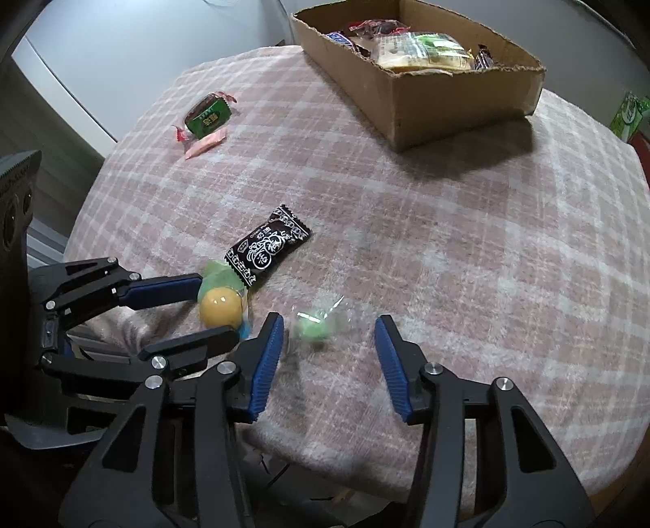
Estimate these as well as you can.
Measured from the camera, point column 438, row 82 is 10.7 cm away.
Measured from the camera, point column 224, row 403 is 6.1 cm away.
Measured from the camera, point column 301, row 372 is 12.2 cm away.
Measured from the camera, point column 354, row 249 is 14.1 cm away.
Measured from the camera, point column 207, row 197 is 18.1 cm away.
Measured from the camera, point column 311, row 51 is 21.8 cm away.
